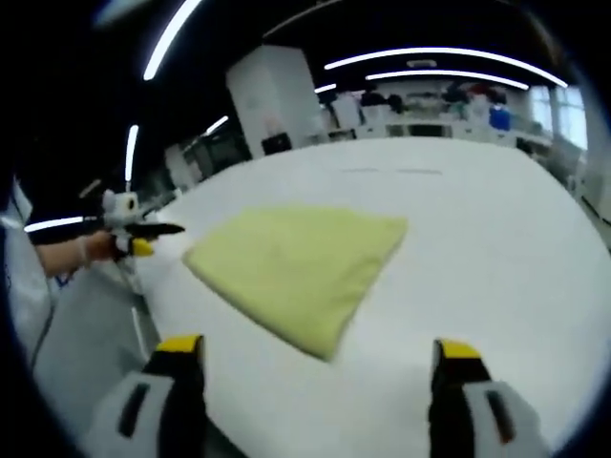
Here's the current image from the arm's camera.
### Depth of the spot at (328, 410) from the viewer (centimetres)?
10.6 cm

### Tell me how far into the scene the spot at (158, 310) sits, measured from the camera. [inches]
9.6 in

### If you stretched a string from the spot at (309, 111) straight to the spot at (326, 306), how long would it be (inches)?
134.1 in

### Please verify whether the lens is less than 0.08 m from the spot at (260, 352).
no

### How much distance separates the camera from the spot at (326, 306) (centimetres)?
18.6 cm

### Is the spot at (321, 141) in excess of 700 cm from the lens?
no

